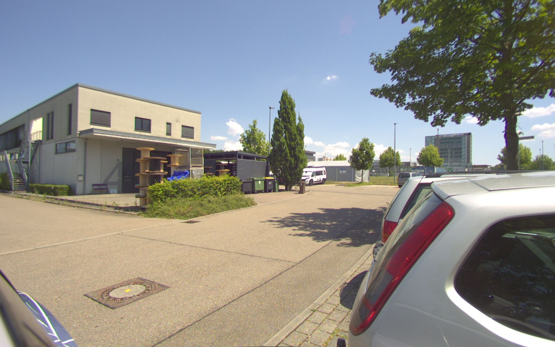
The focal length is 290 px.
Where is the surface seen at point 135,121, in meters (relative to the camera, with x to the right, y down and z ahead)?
(-13.43, -4.82, 28.18)

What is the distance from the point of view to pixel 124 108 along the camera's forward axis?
2709 cm

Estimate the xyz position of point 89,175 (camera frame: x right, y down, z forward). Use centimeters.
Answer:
(-1578, 25, 2477)

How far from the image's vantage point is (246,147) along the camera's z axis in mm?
33559

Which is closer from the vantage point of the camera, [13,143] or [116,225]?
[116,225]

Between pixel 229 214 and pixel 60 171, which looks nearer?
pixel 229 214

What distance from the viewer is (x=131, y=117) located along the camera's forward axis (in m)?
27.6

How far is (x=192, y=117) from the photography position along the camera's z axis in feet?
108

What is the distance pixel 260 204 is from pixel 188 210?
204 inches

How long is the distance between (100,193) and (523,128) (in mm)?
28408

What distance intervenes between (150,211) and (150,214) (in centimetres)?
15

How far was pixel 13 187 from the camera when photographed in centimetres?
2983

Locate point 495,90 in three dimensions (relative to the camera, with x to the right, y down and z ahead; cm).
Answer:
(565, -203, 735)

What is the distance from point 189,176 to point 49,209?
7.99 m

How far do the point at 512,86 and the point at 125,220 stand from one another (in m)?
12.6

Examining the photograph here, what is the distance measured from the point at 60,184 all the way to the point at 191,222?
76.0 feet

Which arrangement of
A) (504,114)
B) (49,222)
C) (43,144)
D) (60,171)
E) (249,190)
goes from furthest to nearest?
(43,144) → (60,171) → (249,190) → (49,222) → (504,114)

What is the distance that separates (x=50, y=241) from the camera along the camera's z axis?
23.2ft

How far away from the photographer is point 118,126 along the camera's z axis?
26.6 meters

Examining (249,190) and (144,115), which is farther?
(144,115)

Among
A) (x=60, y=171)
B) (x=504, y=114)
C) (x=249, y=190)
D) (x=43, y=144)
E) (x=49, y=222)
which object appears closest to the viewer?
(x=504, y=114)

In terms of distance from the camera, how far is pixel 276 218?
10.4 metres

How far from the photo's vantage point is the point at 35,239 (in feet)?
23.7
